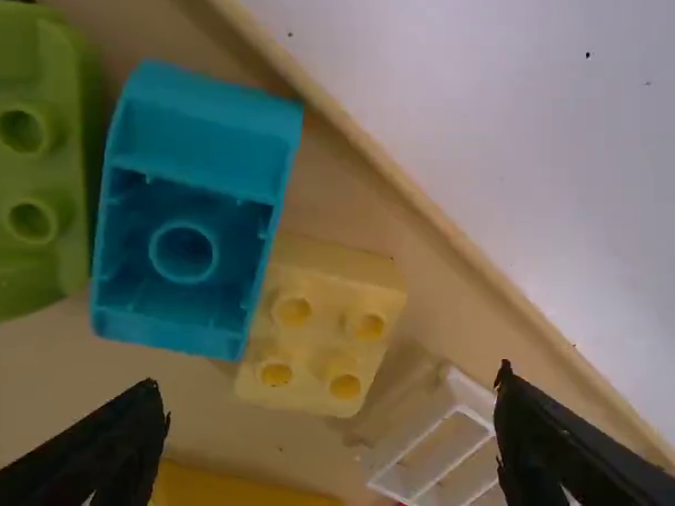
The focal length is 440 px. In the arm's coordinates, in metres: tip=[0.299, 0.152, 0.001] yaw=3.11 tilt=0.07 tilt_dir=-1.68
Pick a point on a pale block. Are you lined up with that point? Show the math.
Pale block: at (325, 327)
Where the gripper would land: (330, 382)
Gap right in the picture: about -0.001 m
Gap up in the picture: about 0.015 m
Picture right, in the arm's axes = (cos(yaw), sin(yaw)) = (cos(3.11), sin(3.11)) = (-1.000, 0.032)
Picture up, in the arm's axes = (-sin(yaw), cos(yaw)) = (-0.032, -1.000)
Move = gap right * picture right + gap up * picture up = -0.001 * (-1.000, 0.032) + 0.015 * (-0.032, -1.000) = (0.001, -0.015) m
New position = tip + move = (0.299, 0.152) + (0.001, -0.015) = (0.300, 0.137) m
Distance to move = sqrt(0.001^2 + (-0.015)^2) = 0.015 m
Lined up (within 0.02 m)? 0.015 < 0.02, so yes
